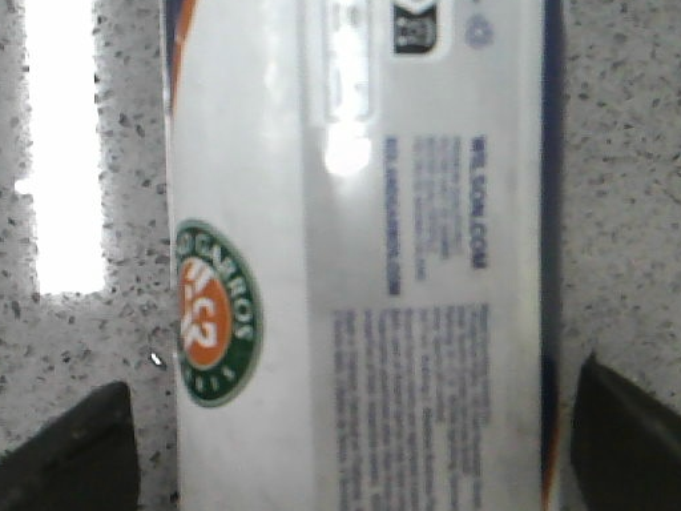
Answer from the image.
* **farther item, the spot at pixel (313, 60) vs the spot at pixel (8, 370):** the spot at pixel (8, 370)
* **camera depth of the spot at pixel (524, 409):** 4 in
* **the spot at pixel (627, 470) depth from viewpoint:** 4 in
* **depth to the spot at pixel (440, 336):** 4 in
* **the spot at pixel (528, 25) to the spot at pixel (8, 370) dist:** 5 in
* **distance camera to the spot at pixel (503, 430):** 4 in
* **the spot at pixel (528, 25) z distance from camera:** 4 in
